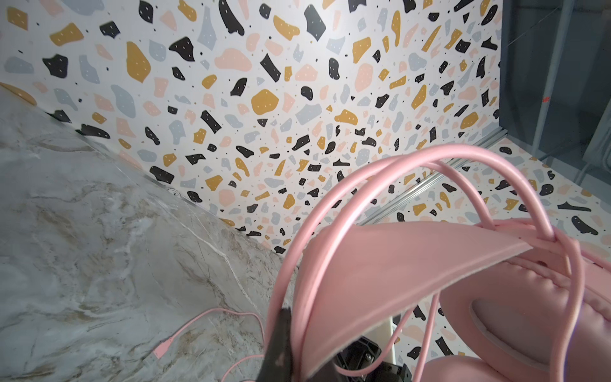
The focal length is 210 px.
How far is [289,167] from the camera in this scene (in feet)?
2.183

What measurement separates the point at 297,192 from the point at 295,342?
0.671m

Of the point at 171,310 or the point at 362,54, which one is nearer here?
the point at 171,310

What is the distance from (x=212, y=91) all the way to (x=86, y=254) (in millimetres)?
366

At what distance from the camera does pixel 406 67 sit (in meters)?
0.569

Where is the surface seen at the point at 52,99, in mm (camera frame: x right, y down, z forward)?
(-480, -185, 413)

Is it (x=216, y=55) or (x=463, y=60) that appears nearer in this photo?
(x=216, y=55)

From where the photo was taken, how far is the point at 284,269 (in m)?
0.090

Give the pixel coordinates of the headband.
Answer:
(381,265)

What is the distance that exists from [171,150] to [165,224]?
17.4 centimetres

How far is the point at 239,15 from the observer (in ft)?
1.357

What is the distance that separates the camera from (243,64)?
466 mm

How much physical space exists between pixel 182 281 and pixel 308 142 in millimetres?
453

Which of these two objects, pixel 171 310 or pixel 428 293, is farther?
pixel 171 310

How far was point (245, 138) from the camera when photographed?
56.9 cm

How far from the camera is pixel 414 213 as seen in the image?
852 mm

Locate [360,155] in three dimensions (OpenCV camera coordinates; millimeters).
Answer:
(195, -142, 708)

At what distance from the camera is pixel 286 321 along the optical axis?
3.28 inches
